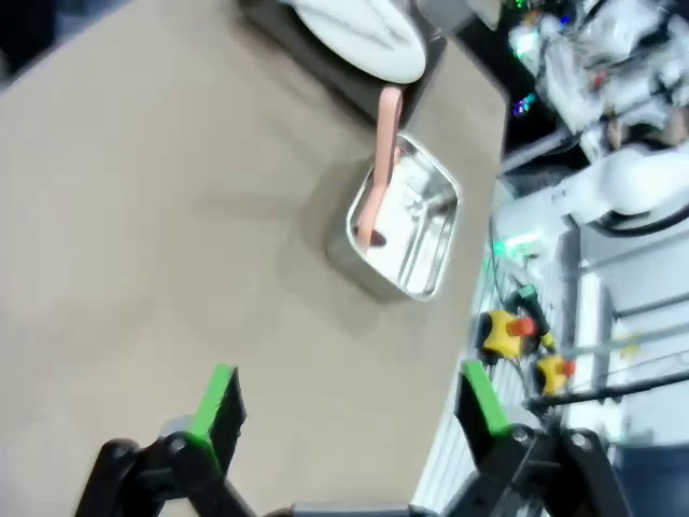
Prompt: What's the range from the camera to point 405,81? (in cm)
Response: 54.6 centimeters

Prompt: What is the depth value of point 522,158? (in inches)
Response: 76.4 inches

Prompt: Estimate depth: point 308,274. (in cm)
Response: 38.6 centimeters

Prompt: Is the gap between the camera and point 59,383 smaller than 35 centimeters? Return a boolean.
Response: true

